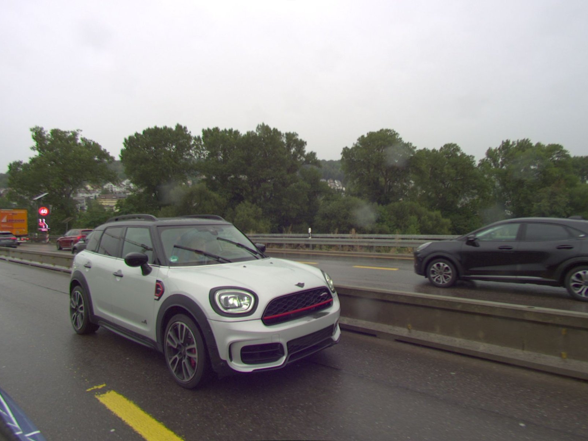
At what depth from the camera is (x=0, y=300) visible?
7.66 metres

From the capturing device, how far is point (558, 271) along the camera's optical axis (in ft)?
22.3

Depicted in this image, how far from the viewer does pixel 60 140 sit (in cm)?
7868

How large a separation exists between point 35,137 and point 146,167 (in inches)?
855

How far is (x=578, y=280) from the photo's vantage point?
21.8 ft

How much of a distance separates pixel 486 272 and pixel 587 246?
1.73 metres

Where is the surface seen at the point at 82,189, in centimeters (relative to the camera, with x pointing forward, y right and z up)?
(7707, -4463, 635)

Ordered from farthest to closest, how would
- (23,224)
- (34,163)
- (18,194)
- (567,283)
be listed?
1. (18,194)
2. (34,163)
3. (23,224)
4. (567,283)

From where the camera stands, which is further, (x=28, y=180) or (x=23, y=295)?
(x=28, y=180)

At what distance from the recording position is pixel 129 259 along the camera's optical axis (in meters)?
4.69

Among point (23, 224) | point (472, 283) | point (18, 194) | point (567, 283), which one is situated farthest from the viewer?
point (18, 194)

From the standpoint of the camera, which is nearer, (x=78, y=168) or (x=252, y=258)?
(x=252, y=258)

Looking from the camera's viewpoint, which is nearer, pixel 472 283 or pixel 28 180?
pixel 472 283

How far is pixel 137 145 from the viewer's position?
78887mm

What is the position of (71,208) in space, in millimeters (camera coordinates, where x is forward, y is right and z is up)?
(78784, -47996, 2403)

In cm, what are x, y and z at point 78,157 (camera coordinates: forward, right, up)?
(7403, -4370, 1244)

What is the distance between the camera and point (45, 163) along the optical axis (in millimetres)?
71950

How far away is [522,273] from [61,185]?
83.9 meters

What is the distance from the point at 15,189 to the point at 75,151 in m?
16.1

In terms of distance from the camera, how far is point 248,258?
492 centimetres

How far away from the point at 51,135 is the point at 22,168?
30.2ft

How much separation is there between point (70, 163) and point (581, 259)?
279 ft

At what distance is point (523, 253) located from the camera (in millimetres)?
7251
